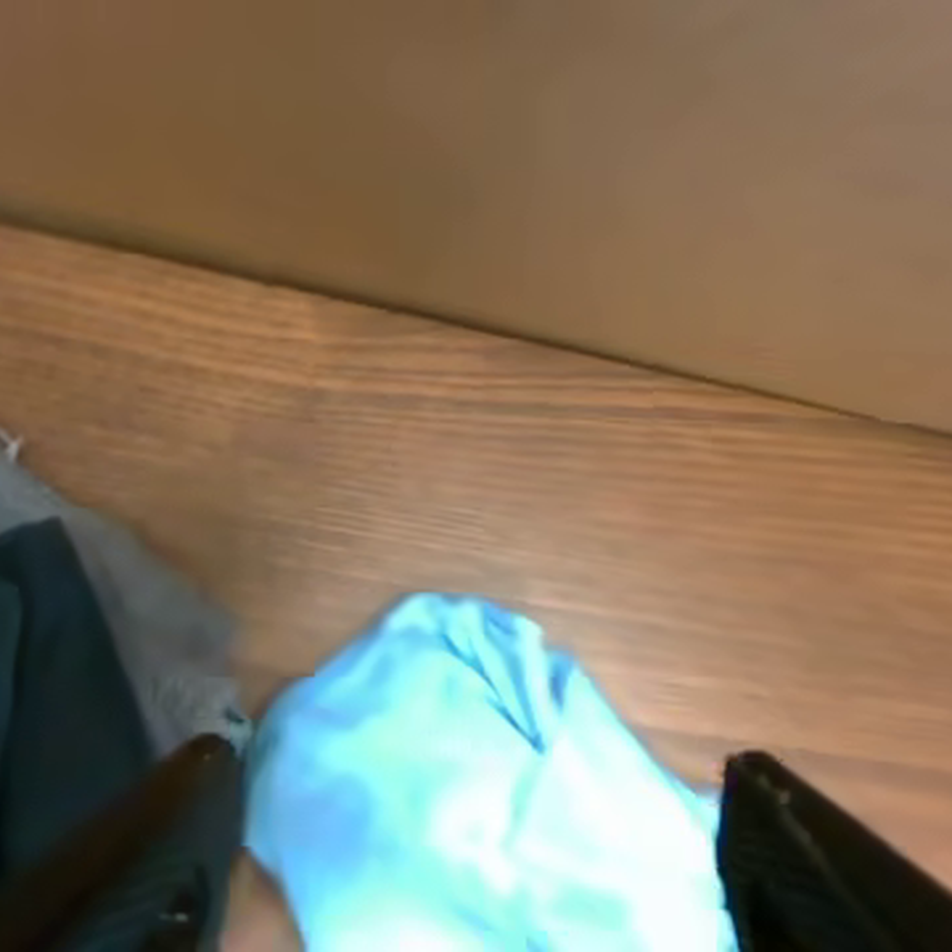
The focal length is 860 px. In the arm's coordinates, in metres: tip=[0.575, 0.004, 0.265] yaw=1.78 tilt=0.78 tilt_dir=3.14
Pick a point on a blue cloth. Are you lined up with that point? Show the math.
Blue cloth: at (474, 821)
Spot straight below the gripper: (349, 757)
Gap right in the picture ≈ 0.051 m
Gap up in the picture ≈ -0.024 m
Picture right, in the arm's axes = (cos(yaw), sin(yaw)) = (cos(1.78), sin(1.78)) = (-0.208, 0.978)
Picture up, in the arm's axes = (-sin(yaw), cos(yaw)) = (-0.978, -0.208)
Move = gap right × picture right + gap up × picture up = 0.051 × (-0.208, 0.978) + (-0.024) × (-0.978, -0.208) = (0.013, 0.055) m
Target = tip + move = (0.575, 0.004) + (0.013, 0.055) = (0.588, 0.059) m
Length of the move = √(0.013² + 0.055²) = 0.057 m
Lined up (within 0.02 m)? 0.057 ≥ 0.02, so no
